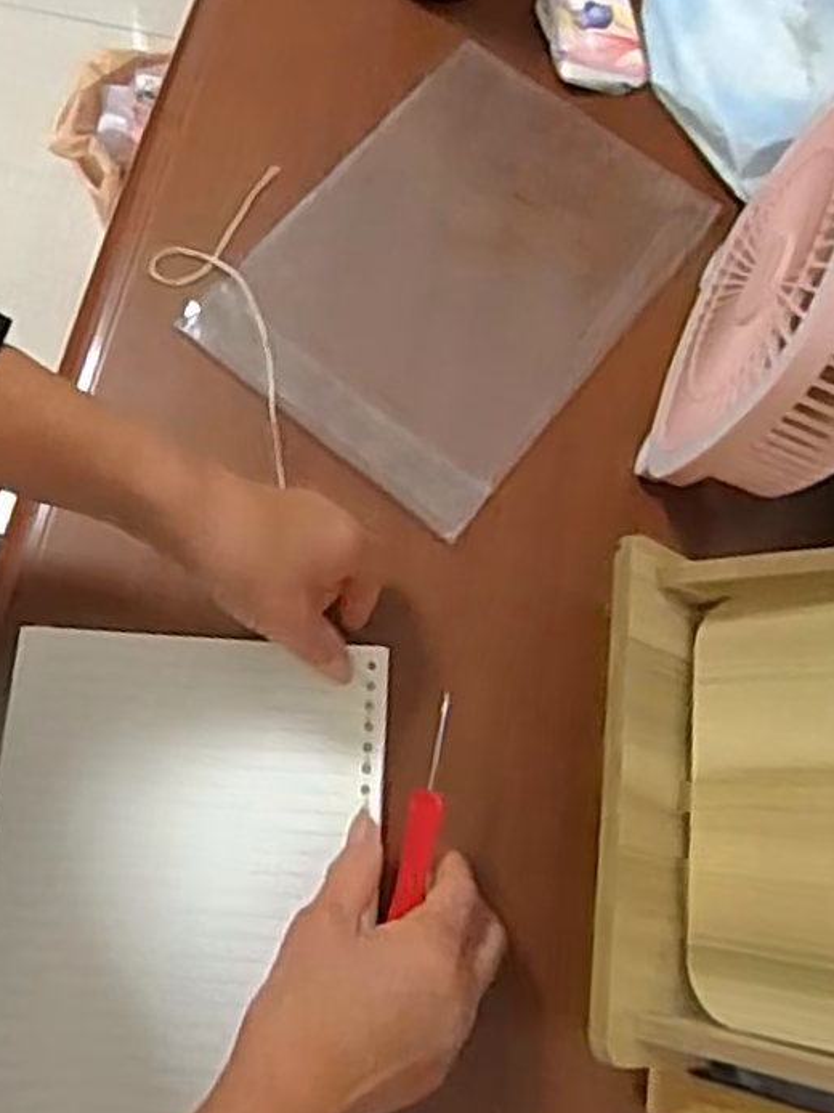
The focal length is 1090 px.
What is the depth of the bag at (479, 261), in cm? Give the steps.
Edge pixels: (580, 109), (310, 437)
Actual span ≈ 23.4 cm
Apparent span = sqrt((580 - 310)^2 + (437 - 109)^2) = 425 px
Distance = focal length * actual span / apparent span = 1090 * 23.4 / 425 = 60.0 cm
